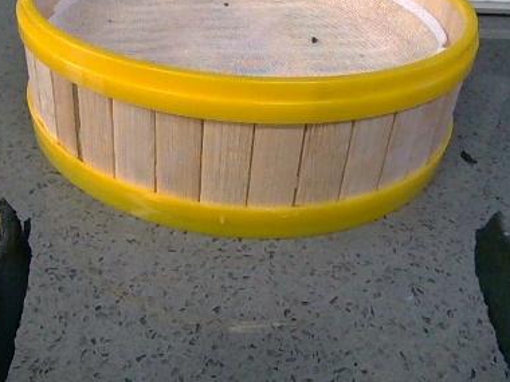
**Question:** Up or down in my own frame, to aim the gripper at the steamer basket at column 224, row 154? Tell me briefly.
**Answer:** Move down.

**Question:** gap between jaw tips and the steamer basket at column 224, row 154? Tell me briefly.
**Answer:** It's 89 millimeters.

